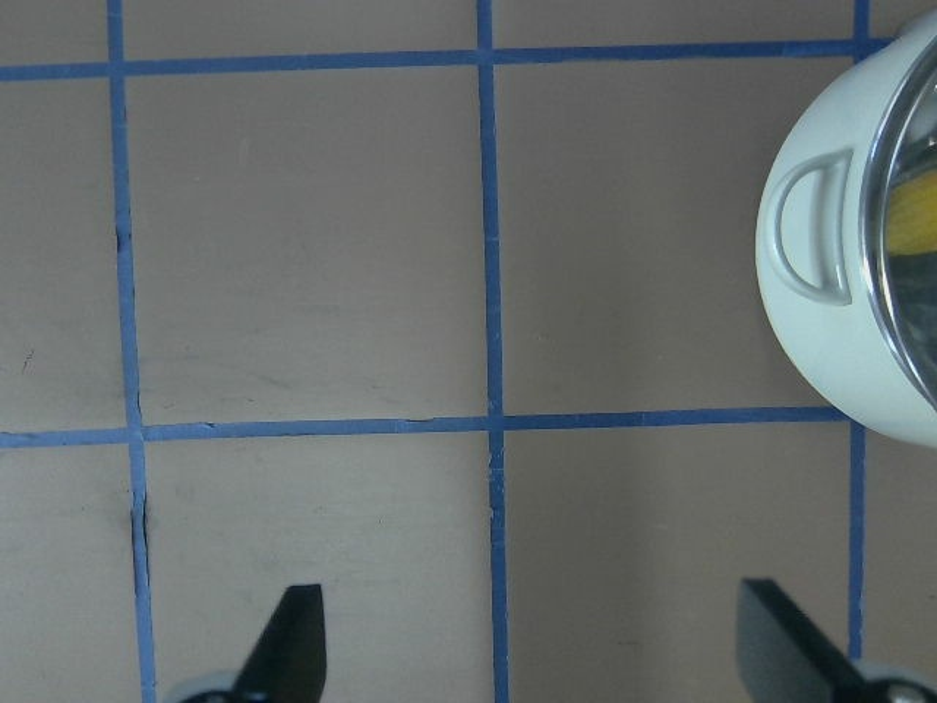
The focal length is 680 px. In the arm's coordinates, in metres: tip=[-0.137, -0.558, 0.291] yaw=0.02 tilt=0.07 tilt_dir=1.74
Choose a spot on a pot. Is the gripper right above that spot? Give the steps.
Pot: pixel (820, 293)
Going straight down, the gripper lands at: (496, 423)
Gap right in the image ≈ 0.153 m
Gap up in the image ≈ 0.078 m
Image right, in the arm's axes = (cos(yaw), sin(yaw)) = (cos(0.02), sin(0.02)) = (1.000, 0.020)
Image up, in the arm's axes = (-sin(yaw), cos(yaw)) = (-0.020, 1.000)
Move = gap right × image right + gap up × image up = 0.153 × (1.000, 0.020) + 0.078 × (-0.020, 1.000) = (0.151, 0.081) m
Goal = tip + move = (-0.137, -0.558) + (0.151, 0.081) = (0.014, -0.477) m
Distance to move = √(0.151² + 0.081²) = 0.171 m
Lined up (within 0.02 m)? 0.171 ≥ 0.02, so no
